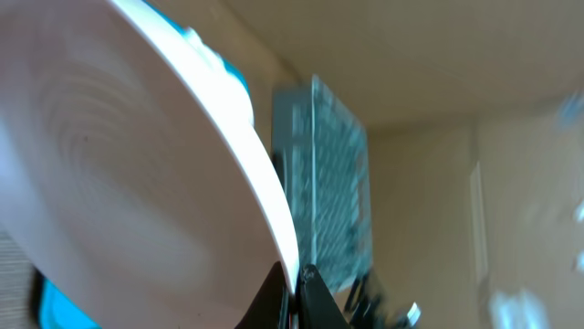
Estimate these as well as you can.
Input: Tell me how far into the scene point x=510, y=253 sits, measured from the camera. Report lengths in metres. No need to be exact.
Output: 0.84 metres.
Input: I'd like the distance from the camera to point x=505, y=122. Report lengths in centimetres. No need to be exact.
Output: 92 centimetres.
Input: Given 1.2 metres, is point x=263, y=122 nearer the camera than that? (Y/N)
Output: Y.
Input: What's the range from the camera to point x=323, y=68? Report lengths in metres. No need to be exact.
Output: 0.79 metres.
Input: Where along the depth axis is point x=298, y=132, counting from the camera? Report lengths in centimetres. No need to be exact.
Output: 66 centimetres.
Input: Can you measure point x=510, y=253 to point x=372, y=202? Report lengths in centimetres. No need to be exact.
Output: 42 centimetres.
